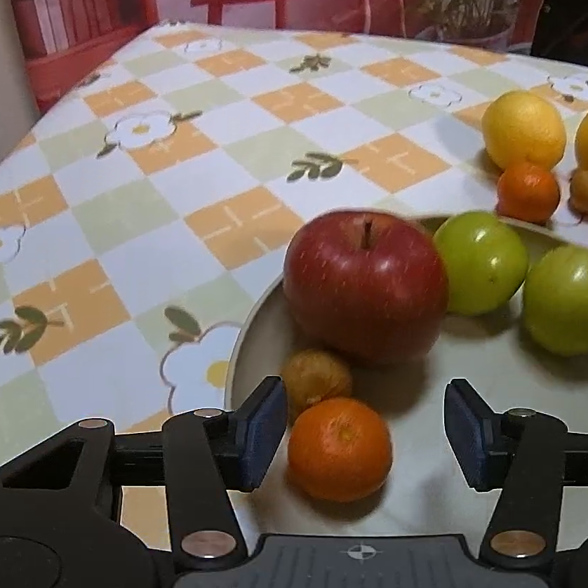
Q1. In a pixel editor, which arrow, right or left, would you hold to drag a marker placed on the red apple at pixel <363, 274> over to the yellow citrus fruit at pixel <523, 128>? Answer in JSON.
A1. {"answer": "right"}

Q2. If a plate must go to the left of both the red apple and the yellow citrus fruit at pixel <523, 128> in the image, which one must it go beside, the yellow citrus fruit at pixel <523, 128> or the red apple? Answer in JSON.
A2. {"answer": "the red apple"}

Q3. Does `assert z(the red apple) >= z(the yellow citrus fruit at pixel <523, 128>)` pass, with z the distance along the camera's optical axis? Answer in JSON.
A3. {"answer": "no"}

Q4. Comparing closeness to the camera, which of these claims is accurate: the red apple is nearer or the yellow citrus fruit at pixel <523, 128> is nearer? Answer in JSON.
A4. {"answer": "the red apple is nearer"}

